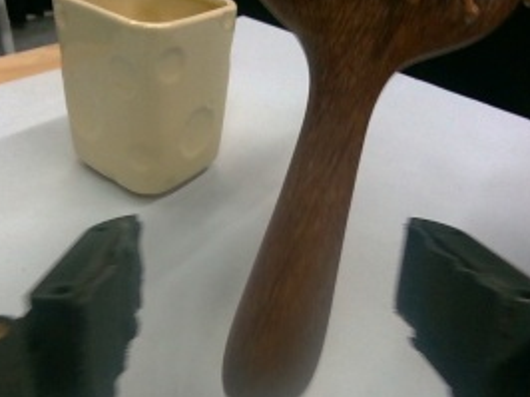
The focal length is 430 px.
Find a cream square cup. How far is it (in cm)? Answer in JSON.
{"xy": [146, 84], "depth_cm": 22.4}
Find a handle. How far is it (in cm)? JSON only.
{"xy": [301, 242], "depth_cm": 12.1}
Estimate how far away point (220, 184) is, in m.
0.305
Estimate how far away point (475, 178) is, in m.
0.354
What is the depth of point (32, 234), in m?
0.247
